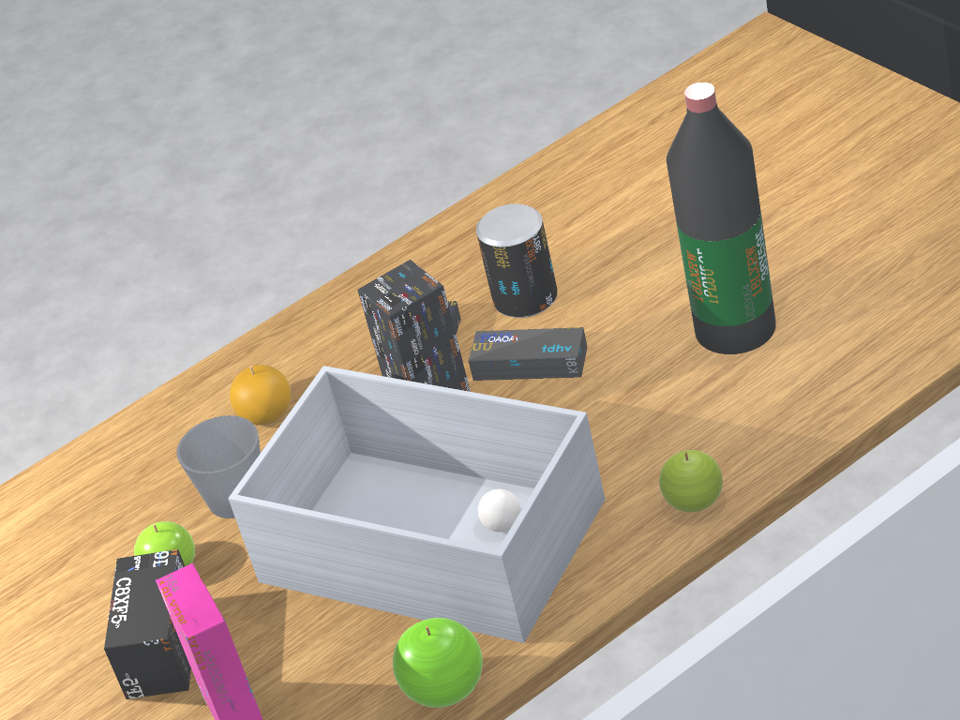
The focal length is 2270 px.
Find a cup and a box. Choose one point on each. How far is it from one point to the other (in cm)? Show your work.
Cup: pixel (218, 458), depth ≈ 239.9 cm
Box: pixel (412, 328), depth ≈ 230.7 cm
Difference across the image ≈ 24.9 cm
Depth difference = 239.9 − 230.7 = 9.2 cm
Distance = √(difference across the image² + depth difference²) = √(24.9² + 9.2²) = 26.5 cm
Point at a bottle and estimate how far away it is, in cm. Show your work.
Location: (720, 228)
Opposite edges: (677, 224), (760, 212)
Size in the image = √((760 − 677)² + (224 − 212)²) = 84 px
Real size ≈ 8.6 cm
Distance from the camera = focal length × real size ÷ size in the image = 2270 × 8.6 ÷ 84 = 232.4 cm
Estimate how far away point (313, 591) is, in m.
2.260
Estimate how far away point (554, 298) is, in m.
2.536
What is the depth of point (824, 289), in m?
2.472
